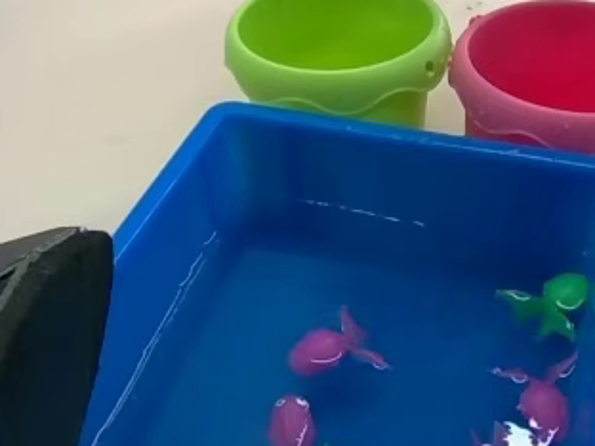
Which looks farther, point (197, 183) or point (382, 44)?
point (382, 44)

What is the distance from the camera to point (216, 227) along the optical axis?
1.209 feet

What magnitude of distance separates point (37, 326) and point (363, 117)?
1.007ft

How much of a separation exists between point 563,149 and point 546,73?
0.338 feet

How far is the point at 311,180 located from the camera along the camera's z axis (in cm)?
36.8

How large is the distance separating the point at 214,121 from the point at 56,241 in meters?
0.282

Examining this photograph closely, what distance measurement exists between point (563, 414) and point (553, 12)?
0.732 ft

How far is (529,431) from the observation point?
28.7 cm

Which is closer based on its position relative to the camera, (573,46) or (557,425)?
(557,425)

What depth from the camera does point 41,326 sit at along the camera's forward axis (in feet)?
0.238

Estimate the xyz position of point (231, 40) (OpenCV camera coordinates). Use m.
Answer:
(-0.034, -0.095, 0.390)

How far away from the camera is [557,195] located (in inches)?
12.56

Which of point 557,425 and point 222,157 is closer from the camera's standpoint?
point 557,425

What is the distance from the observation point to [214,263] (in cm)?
36.7

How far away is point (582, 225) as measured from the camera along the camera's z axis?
32.0 centimetres

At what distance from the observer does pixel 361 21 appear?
1.468 feet

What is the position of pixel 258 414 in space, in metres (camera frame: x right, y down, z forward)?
(-0.016, 0.077, 0.306)

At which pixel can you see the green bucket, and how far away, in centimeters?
(342, 46), 45.3 centimeters
